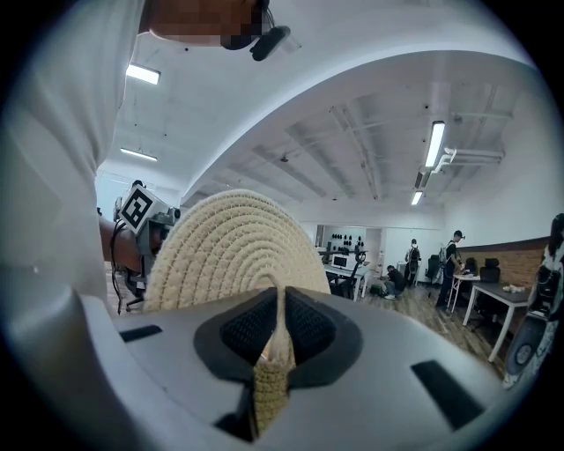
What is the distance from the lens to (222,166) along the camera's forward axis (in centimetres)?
186.7

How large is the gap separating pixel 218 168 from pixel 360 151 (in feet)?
9.75

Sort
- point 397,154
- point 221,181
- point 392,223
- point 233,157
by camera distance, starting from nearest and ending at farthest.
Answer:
point 233,157 < point 397,154 < point 392,223 < point 221,181

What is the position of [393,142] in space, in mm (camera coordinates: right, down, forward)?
(2393, -1733, 2061)

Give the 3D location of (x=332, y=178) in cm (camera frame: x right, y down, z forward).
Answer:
(178.4, -156.4, 430.6)

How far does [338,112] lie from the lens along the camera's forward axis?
182.7 cm

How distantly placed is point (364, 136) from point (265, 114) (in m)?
2.43

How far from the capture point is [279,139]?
3070 mm

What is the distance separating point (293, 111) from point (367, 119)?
2072 mm

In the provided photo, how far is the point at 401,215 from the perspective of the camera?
169.87 inches

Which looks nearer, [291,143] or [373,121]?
[373,121]

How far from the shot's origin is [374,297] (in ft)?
8.69

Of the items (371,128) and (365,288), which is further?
(365,288)

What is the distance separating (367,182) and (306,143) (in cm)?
282.7

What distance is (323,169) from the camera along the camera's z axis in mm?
3860

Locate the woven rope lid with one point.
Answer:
(235, 250)

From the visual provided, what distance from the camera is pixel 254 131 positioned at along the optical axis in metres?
1.10

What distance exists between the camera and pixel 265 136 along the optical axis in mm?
1162
